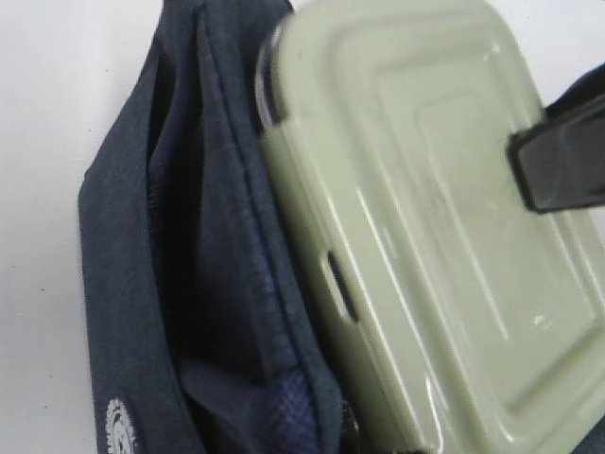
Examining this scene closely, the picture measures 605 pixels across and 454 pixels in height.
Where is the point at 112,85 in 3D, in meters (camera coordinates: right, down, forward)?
(-0.159, -0.105, 0.391)

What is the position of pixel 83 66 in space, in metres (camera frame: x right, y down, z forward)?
(-0.182, -0.121, 0.390)

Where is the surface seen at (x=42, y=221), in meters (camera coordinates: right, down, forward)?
(-0.179, 0.007, 0.323)

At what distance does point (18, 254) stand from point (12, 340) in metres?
0.056

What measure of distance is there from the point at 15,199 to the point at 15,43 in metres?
0.143

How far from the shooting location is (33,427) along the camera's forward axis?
269 mm

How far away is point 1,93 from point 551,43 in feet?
2.086

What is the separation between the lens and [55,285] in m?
0.307

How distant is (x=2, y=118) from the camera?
34.8cm

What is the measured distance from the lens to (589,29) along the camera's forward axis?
0.673 metres

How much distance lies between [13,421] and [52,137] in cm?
19.7

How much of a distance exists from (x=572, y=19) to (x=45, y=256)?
0.731 m

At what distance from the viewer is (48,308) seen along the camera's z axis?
300 millimetres

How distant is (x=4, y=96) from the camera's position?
35.7cm

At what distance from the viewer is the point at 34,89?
0.367m

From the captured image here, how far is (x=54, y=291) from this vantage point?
305 millimetres

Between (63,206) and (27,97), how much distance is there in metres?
0.099

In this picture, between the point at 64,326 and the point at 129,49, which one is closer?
the point at 64,326

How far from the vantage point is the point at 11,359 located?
0.281 metres
